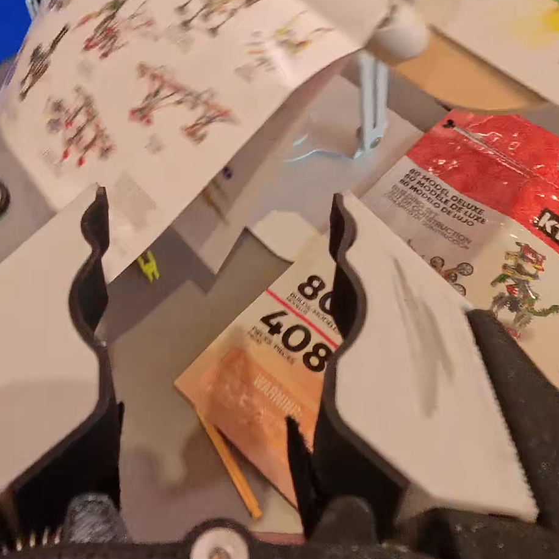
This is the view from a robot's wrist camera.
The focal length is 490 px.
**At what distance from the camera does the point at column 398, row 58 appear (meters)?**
0.213 m

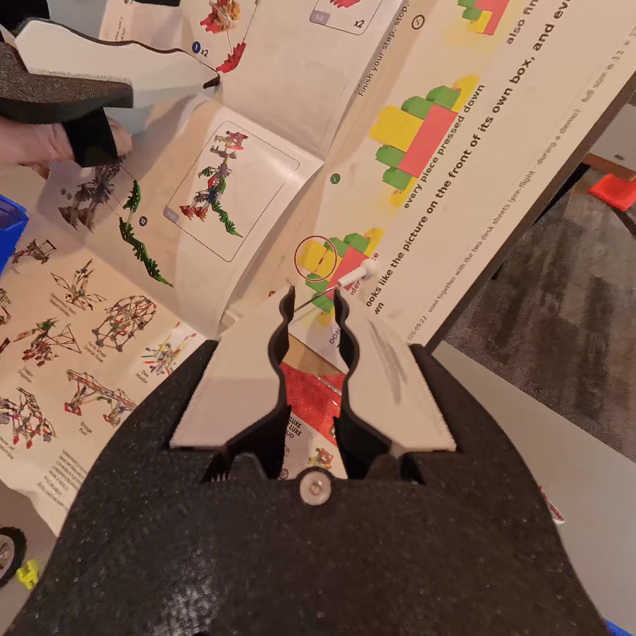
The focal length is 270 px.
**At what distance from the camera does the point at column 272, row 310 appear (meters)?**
0.112 m

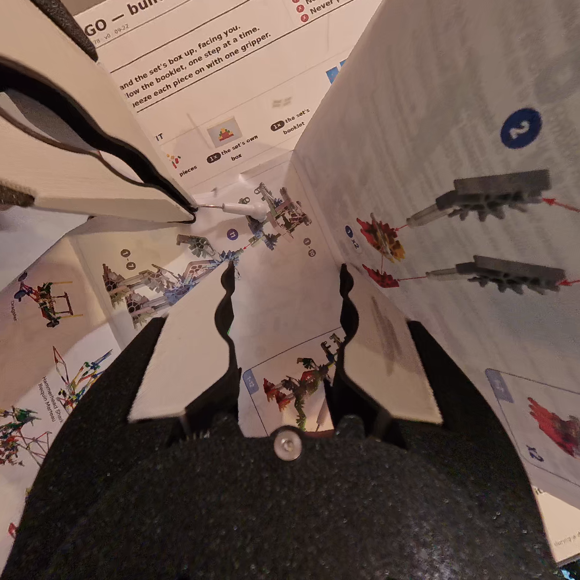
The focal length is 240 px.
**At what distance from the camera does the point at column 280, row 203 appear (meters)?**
0.153 m

